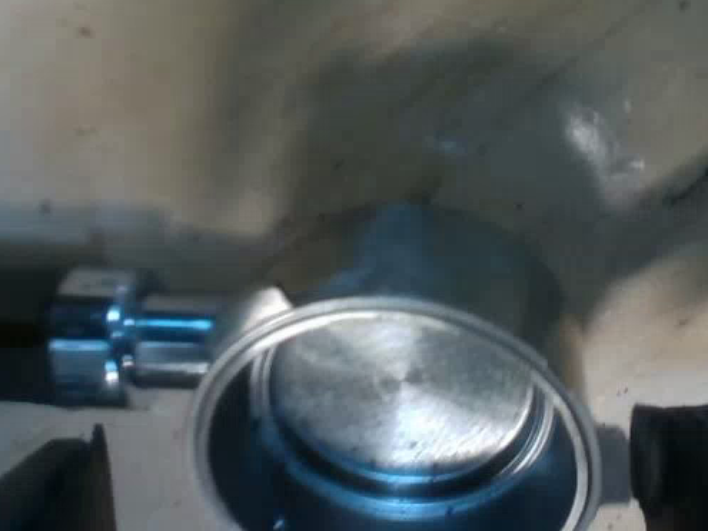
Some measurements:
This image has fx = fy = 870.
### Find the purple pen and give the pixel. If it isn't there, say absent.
absent

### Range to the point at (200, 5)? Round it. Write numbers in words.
fourteen centimetres

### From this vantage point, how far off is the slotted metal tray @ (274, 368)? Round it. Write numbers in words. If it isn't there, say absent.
absent

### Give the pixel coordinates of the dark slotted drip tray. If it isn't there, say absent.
absent

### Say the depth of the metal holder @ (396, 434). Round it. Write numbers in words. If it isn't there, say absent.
fourteen centimetres

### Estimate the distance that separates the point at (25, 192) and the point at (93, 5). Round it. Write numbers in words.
four centimetres

